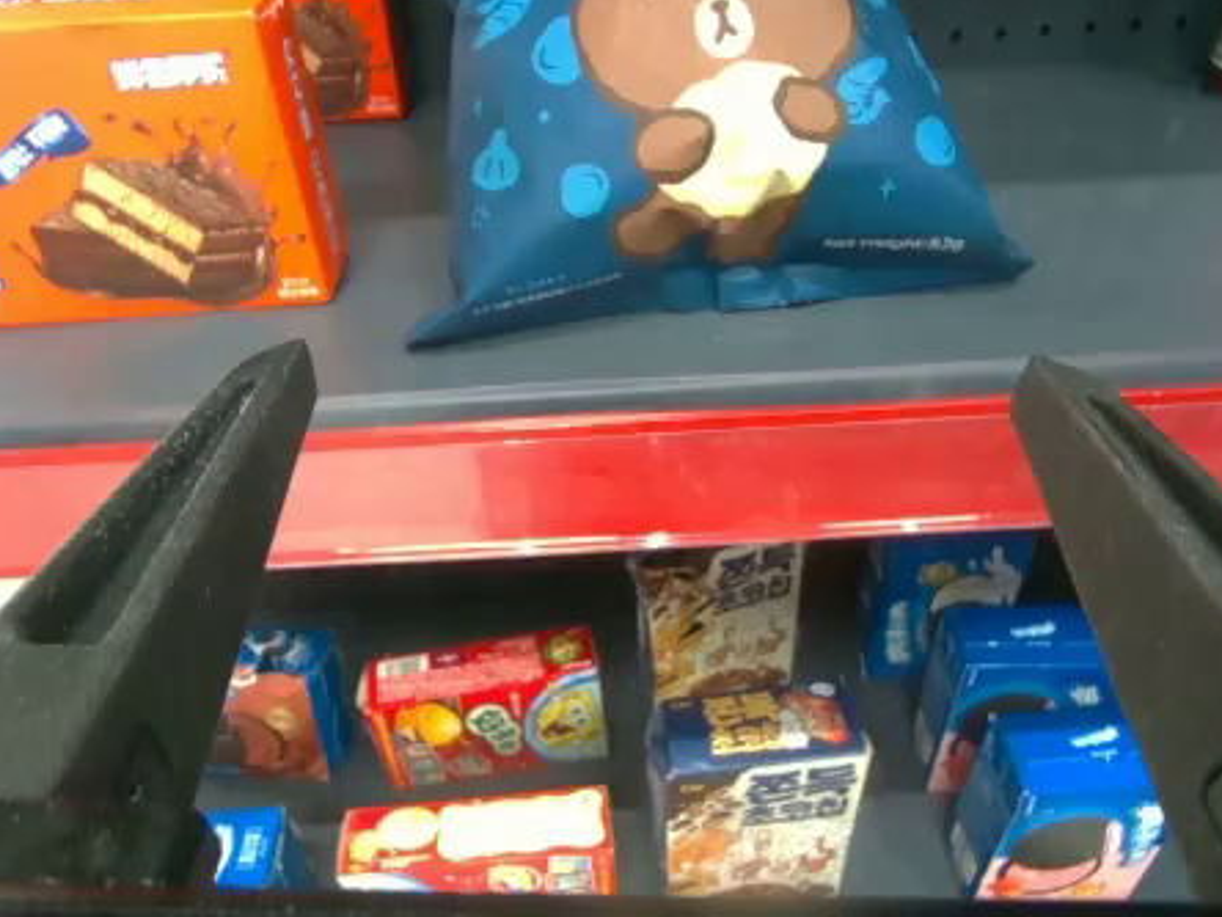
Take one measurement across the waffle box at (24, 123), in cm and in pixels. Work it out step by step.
True size ≈ 10.2 cm
Endpoints: (16, 2), (39, 323)
Size in the image = √((39 - 16)² + (323 - 2)²) = 322 px
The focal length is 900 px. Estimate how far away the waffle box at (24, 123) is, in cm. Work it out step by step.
Distance from the camera = focal length · true size / size in the image = 900 · 10.2 / 322 = 28.5 cm
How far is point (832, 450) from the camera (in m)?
0.247
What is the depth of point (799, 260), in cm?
28.1
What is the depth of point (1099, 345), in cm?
27.0
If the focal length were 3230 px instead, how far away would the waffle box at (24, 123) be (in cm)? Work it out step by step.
Distance from the camera = focal length · true size / size in the image = 3230 · 10.2 / 322 = 102.3 cm
